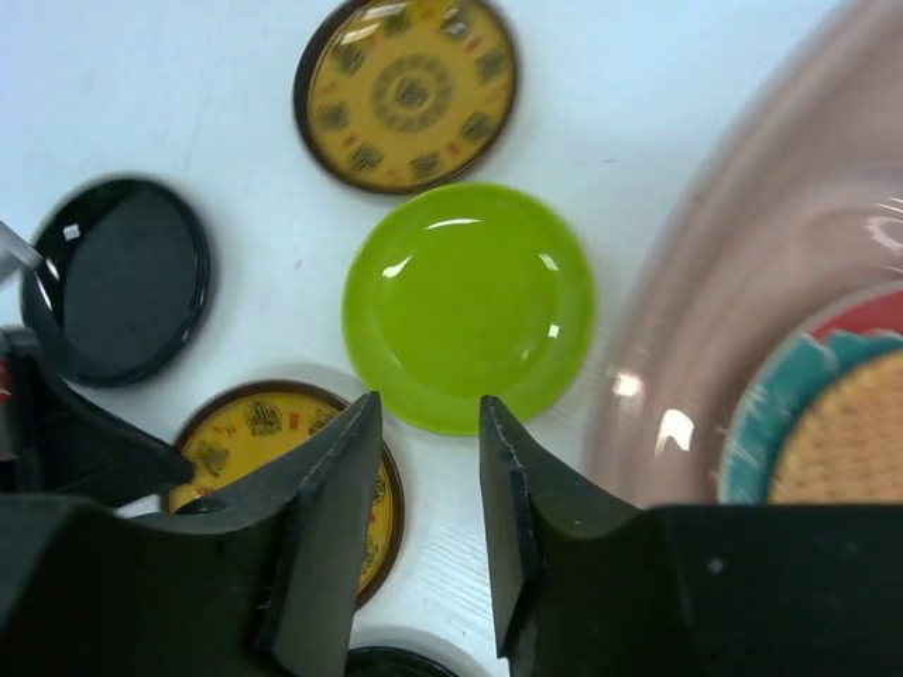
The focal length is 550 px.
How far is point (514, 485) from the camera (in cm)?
8.6
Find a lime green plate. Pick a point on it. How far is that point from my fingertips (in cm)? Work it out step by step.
Where the fingertips would meet: pixel (428, 408), depth ≈ 14.9 cm
Lime green plate: pixel (469, 302), depth ≈ 33.5 cm
Forward = object depth - fingertip depth = 33.5 - 14.9 = 18.6 cm
Right of the fingertips ≈ 1.7 cm
Down from the fingertips ≈ -4.3 cm
Distance = √(forward² + right² + down²) = √(18.6² + 1.7² + (-4.3)²) = 19.2 cm
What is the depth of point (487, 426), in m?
0.122
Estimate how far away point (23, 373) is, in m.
0.256
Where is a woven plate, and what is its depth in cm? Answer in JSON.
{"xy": [841, 457], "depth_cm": 25.5}
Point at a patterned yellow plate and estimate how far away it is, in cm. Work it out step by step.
Position in the image: (405, 85)
Edges: (294, 96), (514, 96)
Apparent span = 514 - 294 = 220 px
Physical span ≈ 14.9 cm
Depth = focal length · physical span / apparent span = 550 · 14.9 / 220 = 37.2 cm
